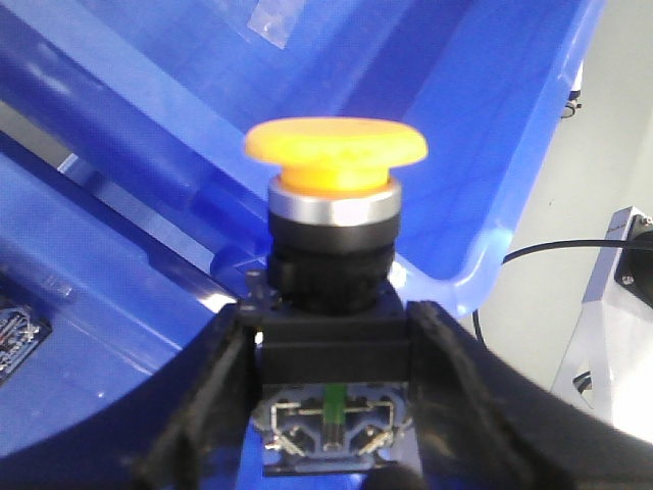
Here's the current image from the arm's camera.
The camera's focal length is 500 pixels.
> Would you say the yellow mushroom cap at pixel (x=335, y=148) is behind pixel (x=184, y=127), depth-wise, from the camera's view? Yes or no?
No.
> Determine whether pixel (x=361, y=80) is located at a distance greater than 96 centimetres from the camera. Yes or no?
No.
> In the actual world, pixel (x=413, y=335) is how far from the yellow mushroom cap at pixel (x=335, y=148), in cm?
Approximately 4.3 centimetres.
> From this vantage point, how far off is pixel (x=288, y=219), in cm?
9.9 centimetres.
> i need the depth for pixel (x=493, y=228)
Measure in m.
0.203 metres or so.
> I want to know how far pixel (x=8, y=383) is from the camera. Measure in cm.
24.8 centimetres or so.
